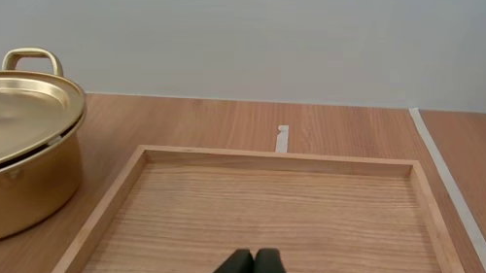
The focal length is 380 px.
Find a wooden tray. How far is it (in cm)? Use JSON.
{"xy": [356, 225], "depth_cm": 29.6}
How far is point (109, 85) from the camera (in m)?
0.471
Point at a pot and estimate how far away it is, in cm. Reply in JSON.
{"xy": [36, 111], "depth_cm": 29.6}
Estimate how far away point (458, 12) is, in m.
0.411
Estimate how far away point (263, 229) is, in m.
0.287
